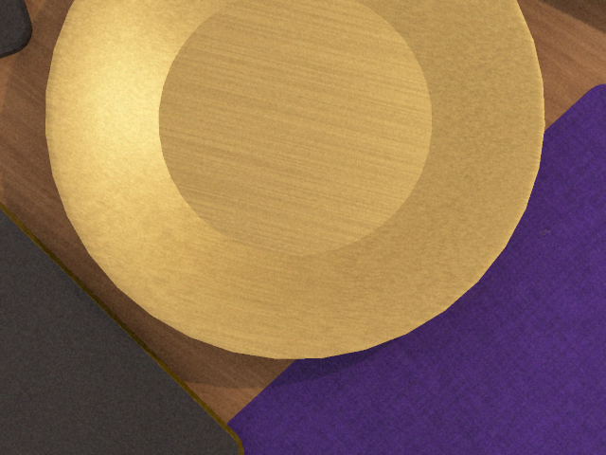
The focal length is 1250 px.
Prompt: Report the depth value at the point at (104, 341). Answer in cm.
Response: Approximately 51 cm

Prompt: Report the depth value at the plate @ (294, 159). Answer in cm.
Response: Approximately 52 cm

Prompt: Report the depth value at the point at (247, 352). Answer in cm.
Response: Approximately 49 cm

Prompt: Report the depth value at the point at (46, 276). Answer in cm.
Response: Approximately 51 cm

